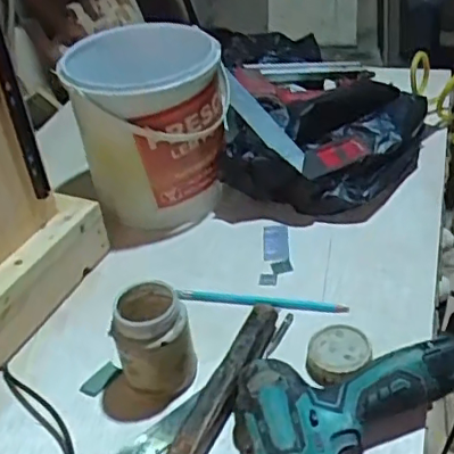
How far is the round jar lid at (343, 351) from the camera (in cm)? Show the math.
Opposite edges: (306, 355), (372, 355)
True size ≈ 6.2 cm
Size in the image = 372 − 306 = 66 px
Focal length ≈ 660 px
Distance = focal length × true size ÷ size in the image = 660 × 6.2 ÷ 66 = 62.0 cm
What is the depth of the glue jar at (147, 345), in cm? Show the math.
Opposite edges: (154, 280), (155, 394)
True size ≈ 10.2 cm
Size in the image = √((155 − 154)² + (394 − 280)²) = 114 px
Distance = focal length × true size ÷ size in the image = 660 × 10.2 ÷ 114 = 59.1 cm
